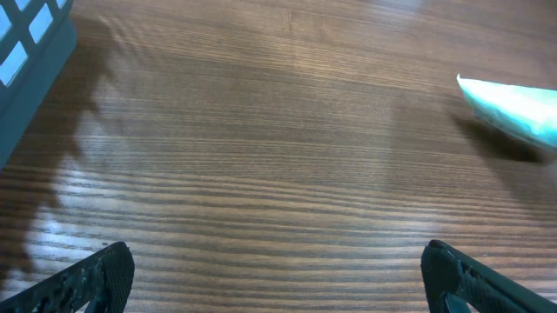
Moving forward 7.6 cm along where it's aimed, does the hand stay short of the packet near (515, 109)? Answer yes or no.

Yes

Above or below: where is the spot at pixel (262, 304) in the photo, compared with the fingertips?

Below

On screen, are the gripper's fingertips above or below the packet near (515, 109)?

Below

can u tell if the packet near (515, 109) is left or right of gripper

right

